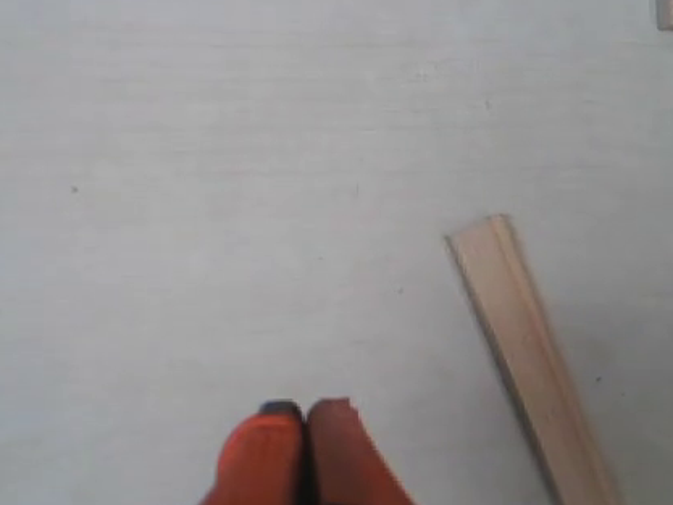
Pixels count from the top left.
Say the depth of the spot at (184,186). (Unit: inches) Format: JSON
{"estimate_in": 8.8}
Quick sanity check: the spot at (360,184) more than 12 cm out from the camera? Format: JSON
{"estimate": true}
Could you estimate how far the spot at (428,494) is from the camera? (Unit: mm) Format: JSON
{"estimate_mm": 248}
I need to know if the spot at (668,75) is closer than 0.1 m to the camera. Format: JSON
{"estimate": false}
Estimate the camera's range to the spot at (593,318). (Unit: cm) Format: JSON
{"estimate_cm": 26.5}
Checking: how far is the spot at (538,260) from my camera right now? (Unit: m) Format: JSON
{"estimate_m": 0.259}
